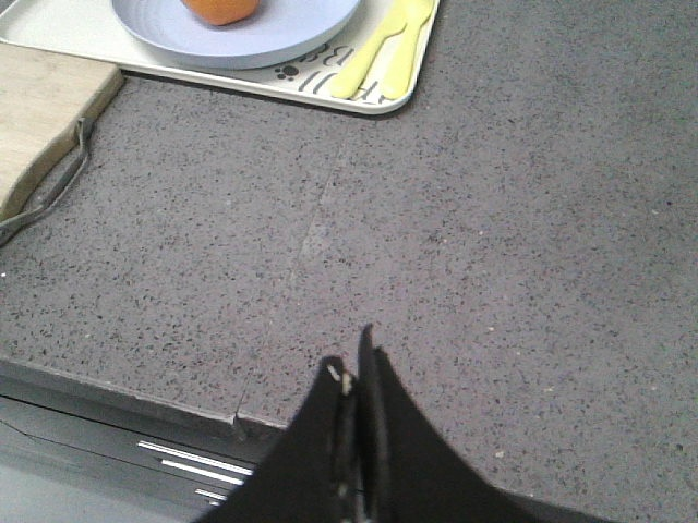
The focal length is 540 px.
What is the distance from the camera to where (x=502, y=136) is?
41.3 cm

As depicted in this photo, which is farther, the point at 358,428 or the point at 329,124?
the point at 329,124

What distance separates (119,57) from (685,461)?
49.4cm

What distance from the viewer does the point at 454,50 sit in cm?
47.4

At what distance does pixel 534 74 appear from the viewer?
0.455 metres

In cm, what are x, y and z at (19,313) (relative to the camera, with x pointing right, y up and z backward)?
(-19.7, -3.9, -32.8)

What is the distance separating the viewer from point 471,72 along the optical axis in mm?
458

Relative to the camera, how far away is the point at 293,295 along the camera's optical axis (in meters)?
0.334

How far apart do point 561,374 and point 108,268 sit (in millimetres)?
282

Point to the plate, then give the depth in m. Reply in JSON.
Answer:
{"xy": [274, 33], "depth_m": 0.472}

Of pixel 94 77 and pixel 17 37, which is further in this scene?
pixel 17 37

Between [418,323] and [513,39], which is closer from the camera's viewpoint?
[418,323]

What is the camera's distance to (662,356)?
0.311 metres

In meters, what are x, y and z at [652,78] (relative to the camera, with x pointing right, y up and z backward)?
(0.256, 0.142, -0.452)

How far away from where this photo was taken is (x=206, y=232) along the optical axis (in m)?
0.361

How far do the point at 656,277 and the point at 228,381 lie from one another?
0.270 metres

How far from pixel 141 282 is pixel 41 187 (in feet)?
0.379

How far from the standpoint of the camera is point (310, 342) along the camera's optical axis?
0.316 meters
